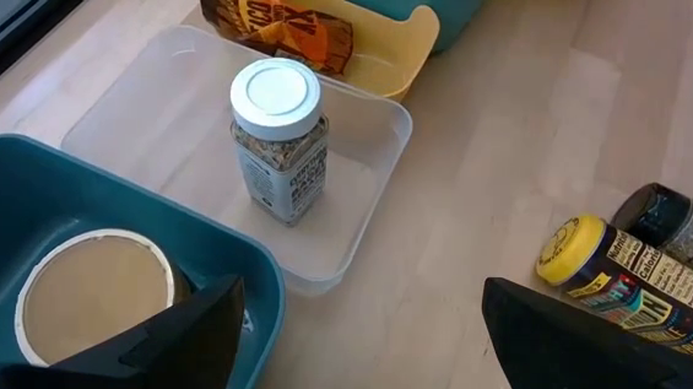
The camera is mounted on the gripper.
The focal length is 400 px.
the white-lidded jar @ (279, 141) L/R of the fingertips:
Left.
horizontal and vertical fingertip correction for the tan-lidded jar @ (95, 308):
Left: 97 mm, then down: 28 mm.
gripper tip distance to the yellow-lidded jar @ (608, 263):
201 mm.
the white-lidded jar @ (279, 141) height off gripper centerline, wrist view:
Up: 26 mm.
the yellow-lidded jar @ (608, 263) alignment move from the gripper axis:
Right: 160 mm, then down: 44 mm.
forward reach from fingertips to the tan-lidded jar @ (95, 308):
37 mm.
